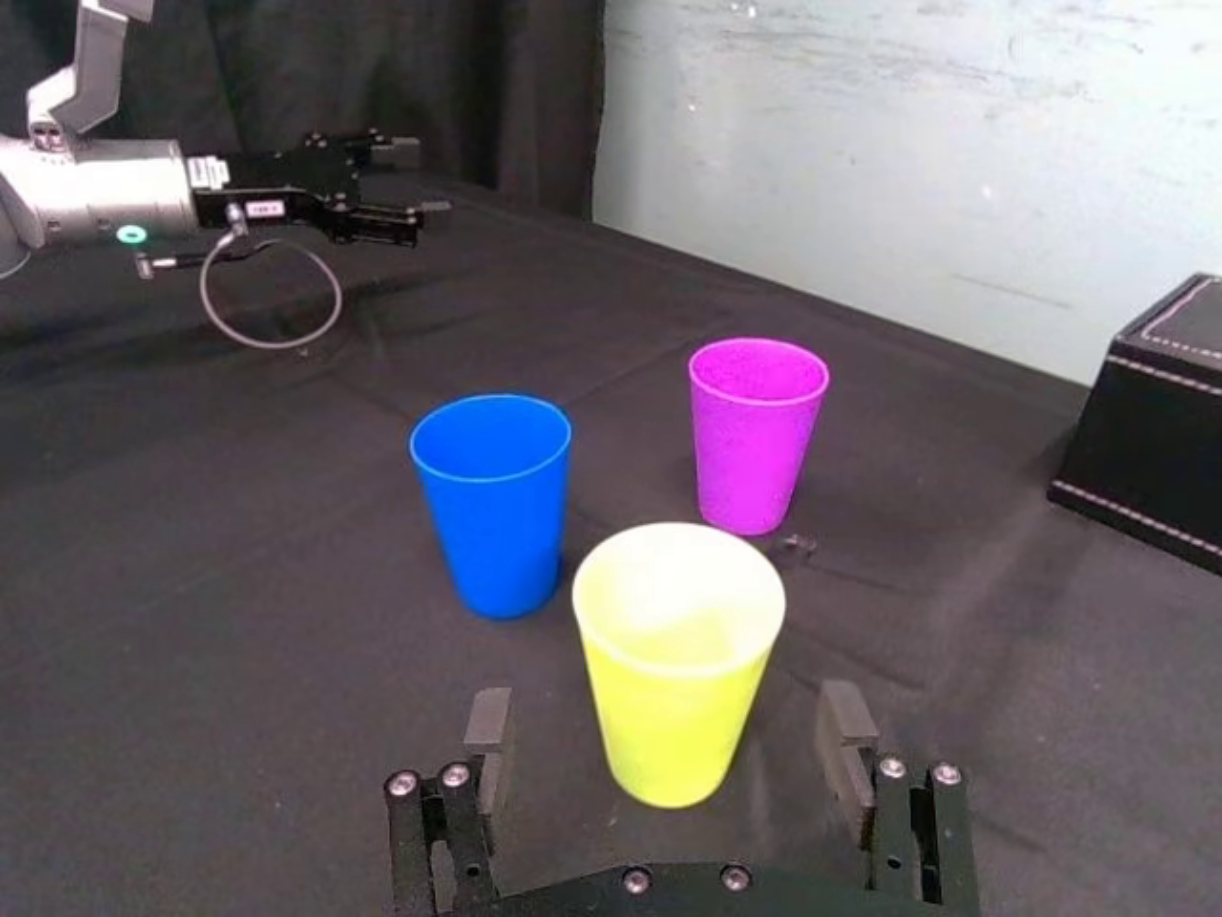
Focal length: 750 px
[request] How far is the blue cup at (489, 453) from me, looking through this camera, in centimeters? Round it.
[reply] ~34 centimeters.
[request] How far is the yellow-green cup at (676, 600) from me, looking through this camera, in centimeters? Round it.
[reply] ~26 centimeters.
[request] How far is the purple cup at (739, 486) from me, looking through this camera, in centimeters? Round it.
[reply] ~35 centimeters.
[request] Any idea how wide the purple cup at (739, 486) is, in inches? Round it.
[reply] ~2 inches.
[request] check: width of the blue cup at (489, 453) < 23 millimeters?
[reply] No.
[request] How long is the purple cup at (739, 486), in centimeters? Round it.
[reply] ~10 centimeters.
